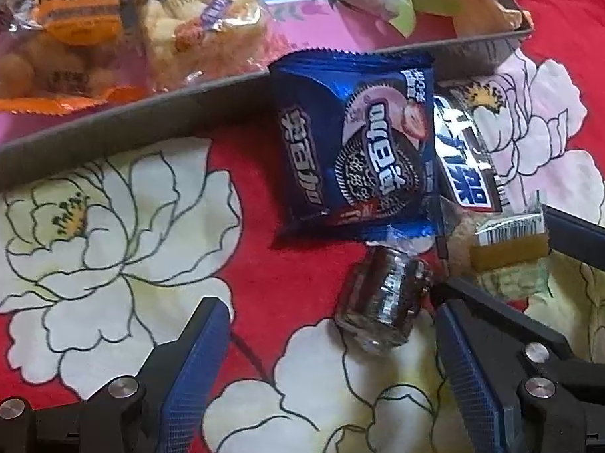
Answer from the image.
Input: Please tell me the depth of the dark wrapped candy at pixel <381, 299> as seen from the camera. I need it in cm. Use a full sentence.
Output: Relative to the camera, the dark wrapped candy at pixel <381, 299> sits at a depth of 13.5 centimetres.
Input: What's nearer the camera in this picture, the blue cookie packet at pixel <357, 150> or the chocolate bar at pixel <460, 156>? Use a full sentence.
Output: Of the blue cookie packet at pixel <357, 150> and the chocolate bar at pixel <460, 156>, the one in front from the camera's view is the blue cookie packet.
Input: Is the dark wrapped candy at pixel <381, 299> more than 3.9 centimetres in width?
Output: No
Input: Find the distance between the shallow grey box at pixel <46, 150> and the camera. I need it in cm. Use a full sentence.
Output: The range from the camera to the shallow grey box at pixel <46, 150> is 11.0 centimetres.
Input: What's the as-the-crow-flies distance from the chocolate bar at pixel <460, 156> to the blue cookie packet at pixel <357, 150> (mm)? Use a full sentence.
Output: The straight-line distance between the chocolate bar at pixel <460, 156> and the blue cookie packet at pixel <357, 150> is 55 millimetres.
